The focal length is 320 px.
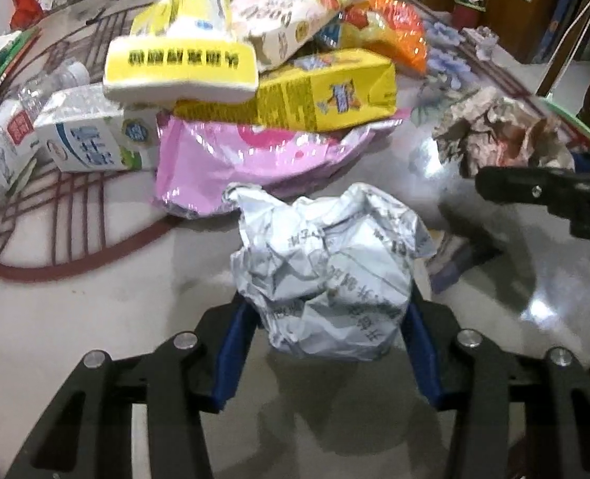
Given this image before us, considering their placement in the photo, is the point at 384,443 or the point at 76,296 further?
the point at 76,296

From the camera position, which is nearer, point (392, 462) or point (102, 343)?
point (392, 462)

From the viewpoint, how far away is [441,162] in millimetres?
172

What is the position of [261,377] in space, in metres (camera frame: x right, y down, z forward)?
(-0.018, 0.069, 0.150)

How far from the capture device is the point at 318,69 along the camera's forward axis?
16.5 centimetres

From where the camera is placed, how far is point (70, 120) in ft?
0.531

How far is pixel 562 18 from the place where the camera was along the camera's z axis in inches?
50.77

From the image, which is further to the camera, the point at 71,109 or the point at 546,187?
the point at 71,109

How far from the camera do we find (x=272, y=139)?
169 mm

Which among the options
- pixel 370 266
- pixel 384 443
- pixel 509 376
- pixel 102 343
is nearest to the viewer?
pixel 509 376

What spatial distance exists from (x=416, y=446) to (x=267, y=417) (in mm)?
75

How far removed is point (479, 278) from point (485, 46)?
2.291 meters

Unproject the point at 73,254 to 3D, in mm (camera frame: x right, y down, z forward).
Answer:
(-146, 15, 177)

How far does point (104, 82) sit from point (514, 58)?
261.4cm

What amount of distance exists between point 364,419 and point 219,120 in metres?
0.171

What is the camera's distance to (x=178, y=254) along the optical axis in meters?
0.180

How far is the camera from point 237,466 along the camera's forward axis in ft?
0.419

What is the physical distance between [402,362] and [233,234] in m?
0.116

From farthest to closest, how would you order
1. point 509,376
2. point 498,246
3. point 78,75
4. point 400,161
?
point 78,75 > point 400,161 > point 498,246 > point 509,376

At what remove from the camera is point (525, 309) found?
0.159 m

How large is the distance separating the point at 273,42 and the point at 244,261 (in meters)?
0.136

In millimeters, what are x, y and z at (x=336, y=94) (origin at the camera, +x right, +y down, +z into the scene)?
(23, -83, 170)

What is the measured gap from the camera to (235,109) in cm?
16.3
